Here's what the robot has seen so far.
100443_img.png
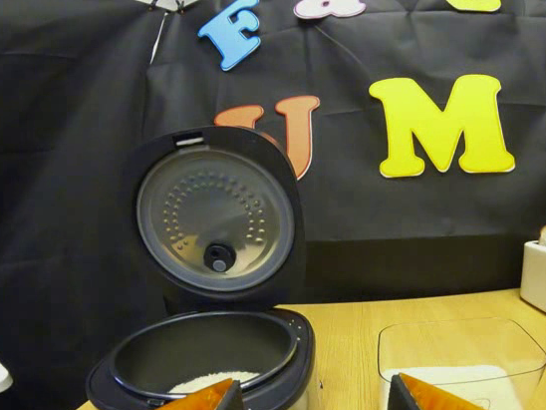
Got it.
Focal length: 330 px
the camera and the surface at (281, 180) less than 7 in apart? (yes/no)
No
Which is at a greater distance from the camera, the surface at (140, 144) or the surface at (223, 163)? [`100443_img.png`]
The surface at (140, 144)
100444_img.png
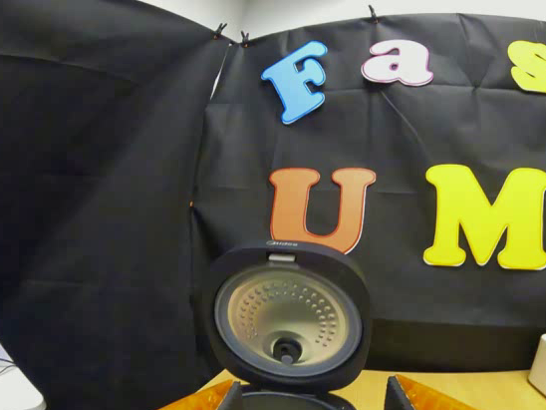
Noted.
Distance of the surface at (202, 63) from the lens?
42.5 in
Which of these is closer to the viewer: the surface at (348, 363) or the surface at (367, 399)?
The surface at (348, 363)
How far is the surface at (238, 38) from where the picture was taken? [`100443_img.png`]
36.4 in
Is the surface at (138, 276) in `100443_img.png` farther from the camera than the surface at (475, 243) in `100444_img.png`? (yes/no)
Yes
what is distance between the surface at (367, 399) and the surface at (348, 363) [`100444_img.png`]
13.2 in
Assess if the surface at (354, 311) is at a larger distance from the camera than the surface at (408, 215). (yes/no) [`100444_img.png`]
No
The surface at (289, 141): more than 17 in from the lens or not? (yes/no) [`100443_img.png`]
Yes
